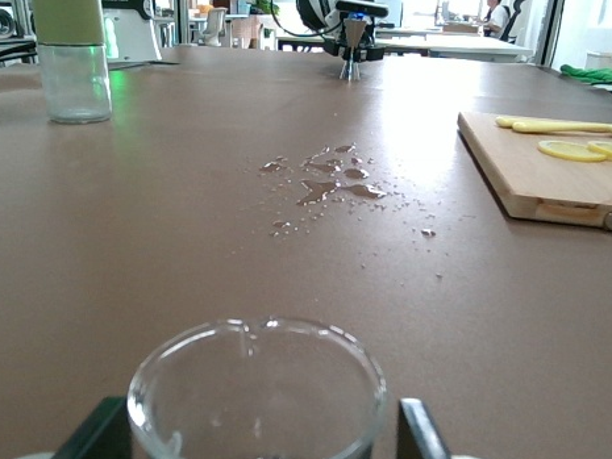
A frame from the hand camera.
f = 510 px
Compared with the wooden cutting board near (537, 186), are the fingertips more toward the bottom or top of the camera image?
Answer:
Bottom.
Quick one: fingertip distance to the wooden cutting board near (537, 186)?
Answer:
Approx. 0.278 m.
